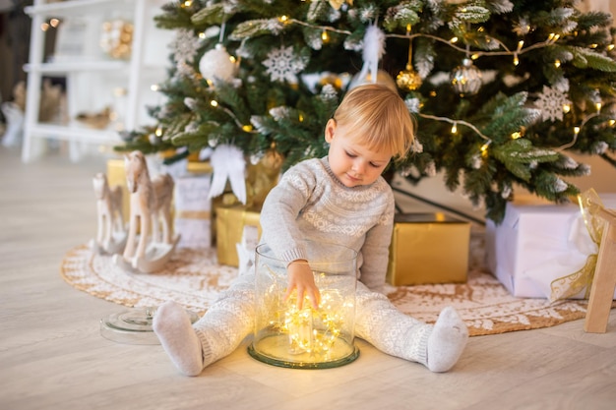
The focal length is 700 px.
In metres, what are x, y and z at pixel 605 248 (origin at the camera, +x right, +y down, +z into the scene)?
(0.52, 0.08, 1.23)

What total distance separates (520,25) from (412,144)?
354mm

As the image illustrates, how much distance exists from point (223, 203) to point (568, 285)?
87cm

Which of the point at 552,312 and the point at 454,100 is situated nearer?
the point at 552,312

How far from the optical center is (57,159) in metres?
4.00

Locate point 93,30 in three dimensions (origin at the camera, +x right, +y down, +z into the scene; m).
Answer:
(-1.13, -0.92, 3.68)

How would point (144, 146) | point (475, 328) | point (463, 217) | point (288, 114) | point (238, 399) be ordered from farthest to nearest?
point (463, 217), point (144, 146), point (288, 114), point (475, 328), point (238, 399)

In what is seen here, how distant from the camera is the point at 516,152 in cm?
143

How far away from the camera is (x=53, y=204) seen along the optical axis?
248 centimetres

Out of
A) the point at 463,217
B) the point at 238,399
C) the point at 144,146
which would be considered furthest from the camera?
the point at 463,217

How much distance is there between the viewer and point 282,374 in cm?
103

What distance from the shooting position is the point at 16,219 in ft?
6.97

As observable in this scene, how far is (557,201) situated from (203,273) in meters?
0.81

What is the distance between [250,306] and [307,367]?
17 cm

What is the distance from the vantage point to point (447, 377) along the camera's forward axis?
104 cm

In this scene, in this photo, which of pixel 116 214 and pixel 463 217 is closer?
pixel 116 214

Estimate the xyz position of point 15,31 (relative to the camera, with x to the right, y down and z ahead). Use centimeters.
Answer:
(-217, -128, 518)

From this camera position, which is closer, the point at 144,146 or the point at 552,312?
the point at 552,312

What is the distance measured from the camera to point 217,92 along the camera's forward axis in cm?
159

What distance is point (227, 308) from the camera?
114 cm

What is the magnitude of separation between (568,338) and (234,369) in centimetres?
60

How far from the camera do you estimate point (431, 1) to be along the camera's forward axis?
141cm

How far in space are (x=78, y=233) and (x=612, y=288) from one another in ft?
4.63
